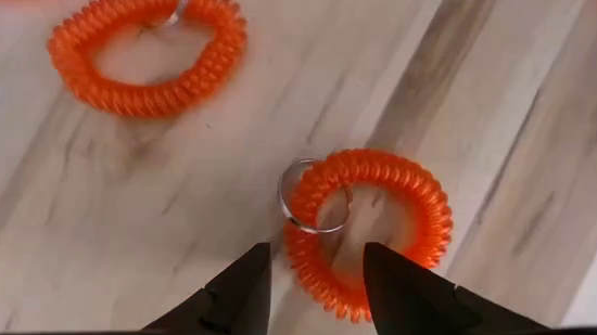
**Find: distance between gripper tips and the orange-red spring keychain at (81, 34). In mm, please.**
Approx. 101 mm

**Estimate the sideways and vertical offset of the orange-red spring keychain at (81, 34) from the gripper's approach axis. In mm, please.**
Left: 74 mm and up: 64 mm

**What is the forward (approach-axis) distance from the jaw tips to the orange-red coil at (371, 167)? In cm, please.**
Approx. 1 cm

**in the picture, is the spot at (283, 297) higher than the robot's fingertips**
No

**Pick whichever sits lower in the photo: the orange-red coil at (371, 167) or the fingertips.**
The fingertips

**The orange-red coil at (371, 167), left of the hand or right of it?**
Right

